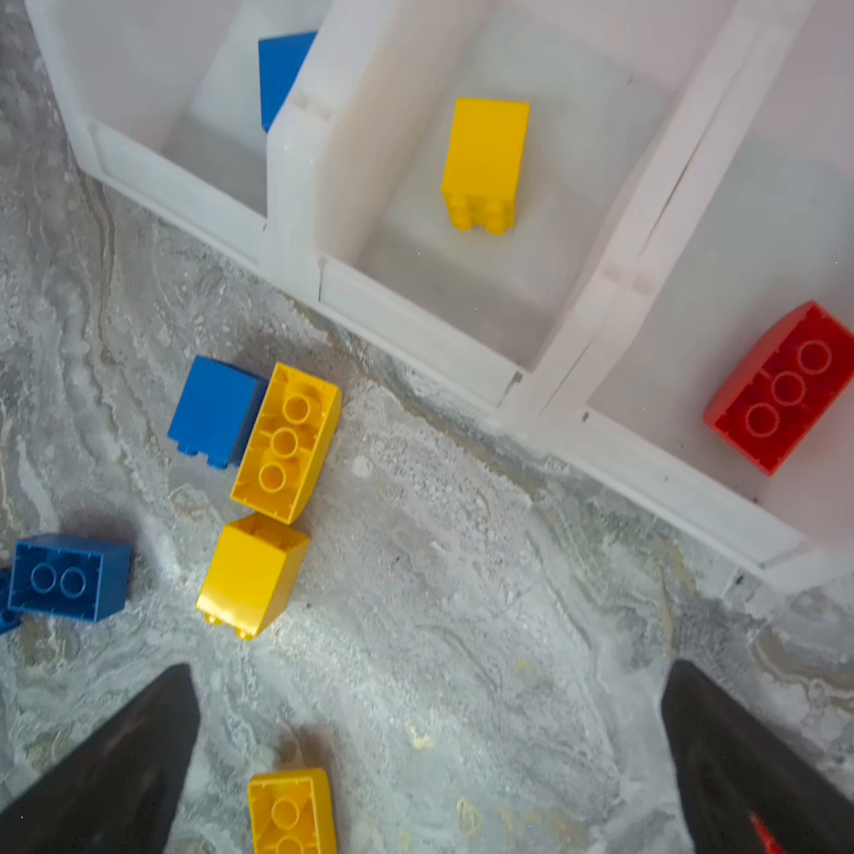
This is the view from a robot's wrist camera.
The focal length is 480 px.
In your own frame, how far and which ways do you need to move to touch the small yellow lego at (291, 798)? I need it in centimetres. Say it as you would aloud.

Six centimetres left, sixteen centimetres down and six centimetres forward.

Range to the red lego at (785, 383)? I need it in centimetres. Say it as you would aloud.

Twenty centimetres.

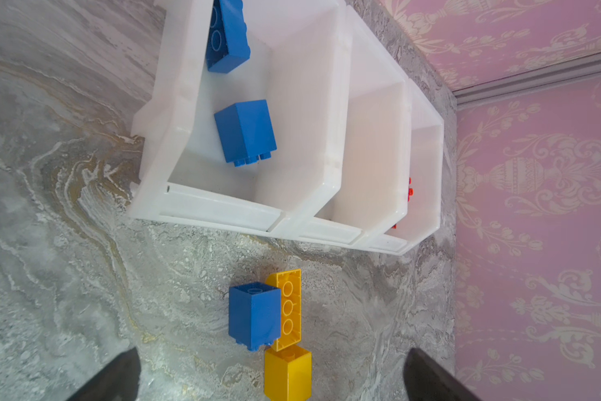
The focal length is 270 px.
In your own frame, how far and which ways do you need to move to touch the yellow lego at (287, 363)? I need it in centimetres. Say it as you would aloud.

One centimetre right, thirteen centimetres down and nine centimetres forward.

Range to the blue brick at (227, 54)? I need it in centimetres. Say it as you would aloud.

Twenty centimetres.

